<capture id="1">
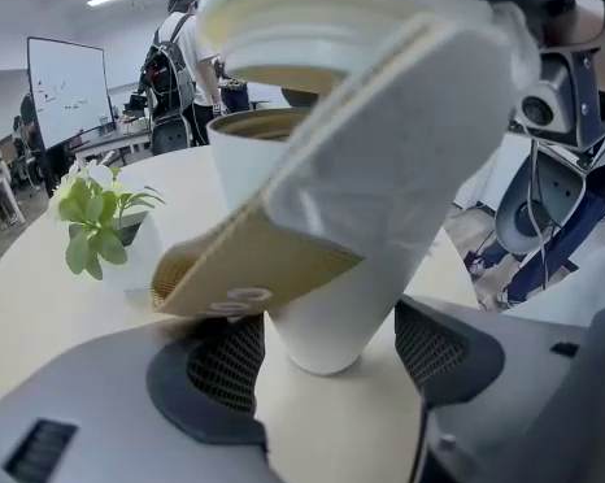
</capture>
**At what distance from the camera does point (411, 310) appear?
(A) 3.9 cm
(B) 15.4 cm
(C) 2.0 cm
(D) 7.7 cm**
D

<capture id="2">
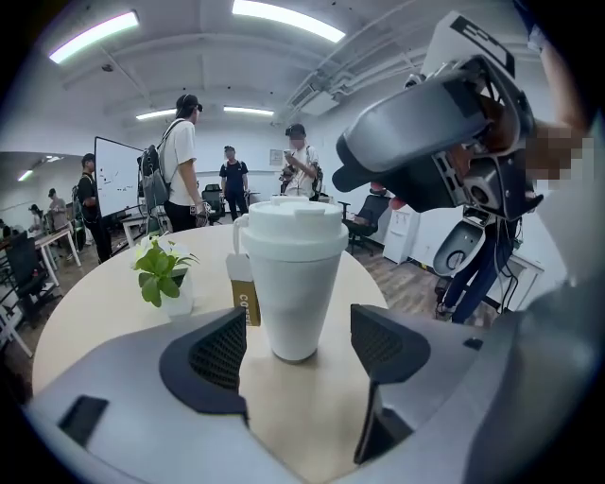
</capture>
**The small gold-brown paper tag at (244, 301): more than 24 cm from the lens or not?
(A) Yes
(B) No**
B

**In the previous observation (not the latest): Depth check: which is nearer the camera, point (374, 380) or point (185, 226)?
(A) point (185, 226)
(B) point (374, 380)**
B

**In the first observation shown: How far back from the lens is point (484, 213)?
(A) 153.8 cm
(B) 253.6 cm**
A

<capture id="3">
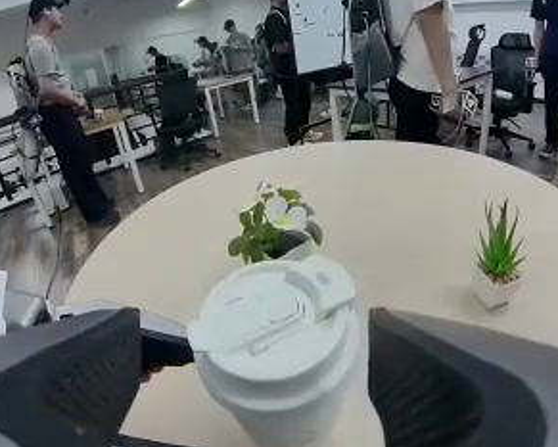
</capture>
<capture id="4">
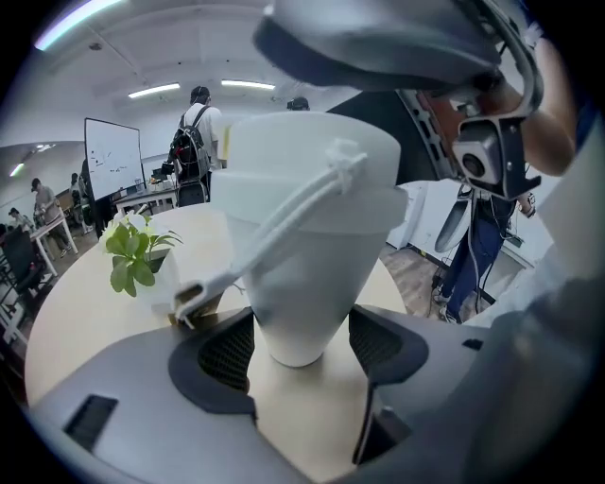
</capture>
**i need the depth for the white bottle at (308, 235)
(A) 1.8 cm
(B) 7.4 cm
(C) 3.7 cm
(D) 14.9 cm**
C

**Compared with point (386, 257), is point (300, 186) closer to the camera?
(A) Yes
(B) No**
A

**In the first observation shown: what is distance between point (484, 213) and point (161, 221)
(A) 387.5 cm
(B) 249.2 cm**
B

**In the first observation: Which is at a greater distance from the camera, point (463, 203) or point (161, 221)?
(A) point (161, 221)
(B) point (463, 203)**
B

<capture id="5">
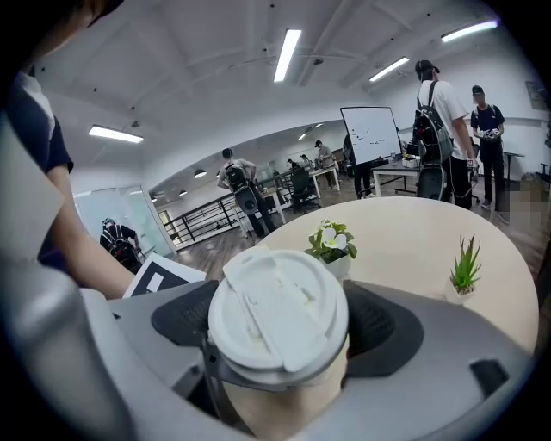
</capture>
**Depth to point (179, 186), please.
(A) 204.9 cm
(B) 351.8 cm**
B

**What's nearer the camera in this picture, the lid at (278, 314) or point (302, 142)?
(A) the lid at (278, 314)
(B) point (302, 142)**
A

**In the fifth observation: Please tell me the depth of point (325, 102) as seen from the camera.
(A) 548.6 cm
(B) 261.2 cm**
B

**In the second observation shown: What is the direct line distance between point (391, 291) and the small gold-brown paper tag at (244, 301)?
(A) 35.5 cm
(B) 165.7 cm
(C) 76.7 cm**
B

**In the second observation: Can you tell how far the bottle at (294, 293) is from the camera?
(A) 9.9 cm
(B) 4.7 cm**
A

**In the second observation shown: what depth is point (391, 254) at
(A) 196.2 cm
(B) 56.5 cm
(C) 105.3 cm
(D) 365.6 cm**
A

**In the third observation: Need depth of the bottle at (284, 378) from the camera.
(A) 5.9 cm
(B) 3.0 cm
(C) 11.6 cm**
C

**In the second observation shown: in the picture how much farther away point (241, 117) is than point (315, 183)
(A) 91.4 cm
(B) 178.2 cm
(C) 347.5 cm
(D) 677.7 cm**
B

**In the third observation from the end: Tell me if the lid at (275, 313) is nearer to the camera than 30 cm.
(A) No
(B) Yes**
B

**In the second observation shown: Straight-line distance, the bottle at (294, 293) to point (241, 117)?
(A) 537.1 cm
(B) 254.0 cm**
A

